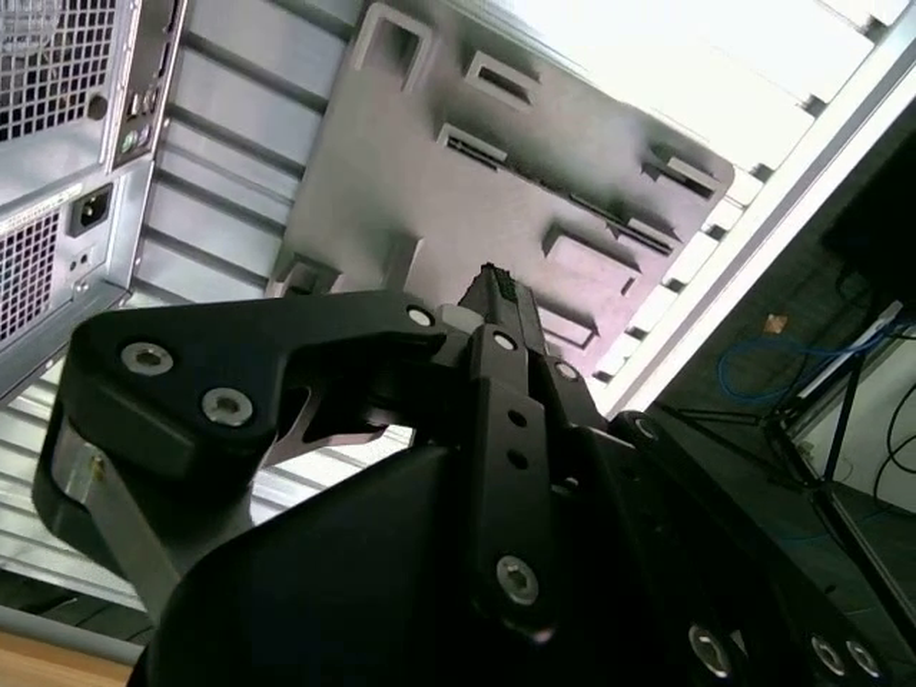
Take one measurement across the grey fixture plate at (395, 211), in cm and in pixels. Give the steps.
Real size ~ 21.5 cm
Edges: (327, 113), (652, 289)
Size in the image = sqrt((652 - 327)**2 + (289 - 113)**2) = 370 px
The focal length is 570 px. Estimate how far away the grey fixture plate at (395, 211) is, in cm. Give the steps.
Depth = focal length * real size / size in the image = 570 * 21.5 / 370 = 33.1 cm
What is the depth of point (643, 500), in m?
0.088
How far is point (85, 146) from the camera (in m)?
0.244
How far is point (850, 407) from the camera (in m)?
1.138
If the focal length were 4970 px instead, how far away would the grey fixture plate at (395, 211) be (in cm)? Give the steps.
Depth = focal length * real size / size in the image = 4970 * 21.5 / 370 = 288.8 cm
